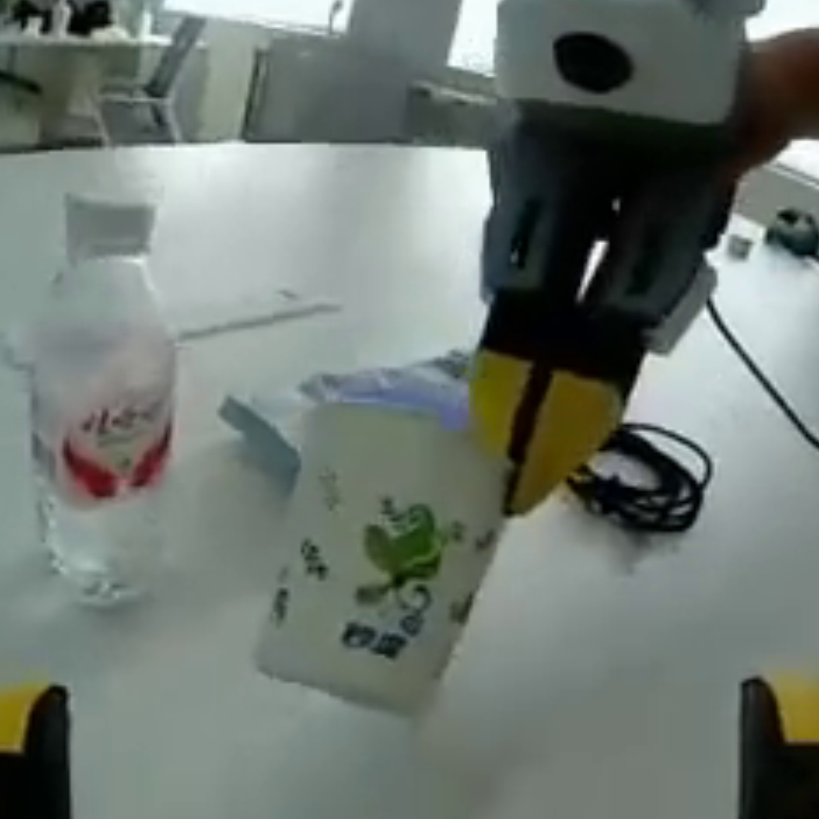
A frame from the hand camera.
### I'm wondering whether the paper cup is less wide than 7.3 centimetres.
yes

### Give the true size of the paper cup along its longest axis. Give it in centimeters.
8.3

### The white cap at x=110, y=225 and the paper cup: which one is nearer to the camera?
paper cup

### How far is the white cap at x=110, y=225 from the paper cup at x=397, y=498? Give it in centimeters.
13.5

